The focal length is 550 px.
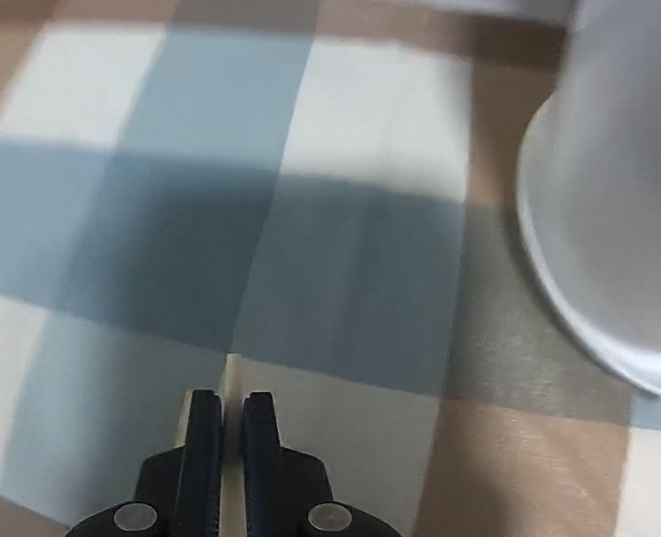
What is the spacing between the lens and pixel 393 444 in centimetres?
13.1

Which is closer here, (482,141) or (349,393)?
(349,393)

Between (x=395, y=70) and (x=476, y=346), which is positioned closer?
(x=476, y=346)

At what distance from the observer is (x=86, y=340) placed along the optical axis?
0.463 ft

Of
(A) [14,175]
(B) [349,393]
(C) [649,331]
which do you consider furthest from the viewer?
(A) [14,175]

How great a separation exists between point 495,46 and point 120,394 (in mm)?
169

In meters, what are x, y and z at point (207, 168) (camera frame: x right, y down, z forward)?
(-0.037, -0.031, 0.162)

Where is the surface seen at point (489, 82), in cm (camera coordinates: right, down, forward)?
(5.6, -6.2, 17.3)

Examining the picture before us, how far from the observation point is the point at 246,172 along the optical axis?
0.161 m

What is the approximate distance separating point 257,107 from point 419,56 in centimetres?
6.0

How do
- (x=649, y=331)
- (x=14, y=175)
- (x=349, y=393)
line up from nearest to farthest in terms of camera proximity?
(x=649, y=331), (x=349, y=393), (x=14, y=175)

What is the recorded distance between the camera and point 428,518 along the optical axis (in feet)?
0.407

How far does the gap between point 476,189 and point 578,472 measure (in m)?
0.085

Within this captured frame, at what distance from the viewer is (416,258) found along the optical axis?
150mm

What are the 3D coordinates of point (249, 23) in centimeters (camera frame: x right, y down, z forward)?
(-2.7, -9.0, 18.5)

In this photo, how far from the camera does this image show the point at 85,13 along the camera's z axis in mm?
191

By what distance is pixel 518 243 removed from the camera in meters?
0.151

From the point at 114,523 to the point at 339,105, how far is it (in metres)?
0.139

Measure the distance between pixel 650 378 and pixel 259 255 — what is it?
112 millimetres

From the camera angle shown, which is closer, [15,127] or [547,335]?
[547,335]

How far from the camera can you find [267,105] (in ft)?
0.559

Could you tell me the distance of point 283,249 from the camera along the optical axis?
152mm

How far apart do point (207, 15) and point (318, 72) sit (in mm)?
53
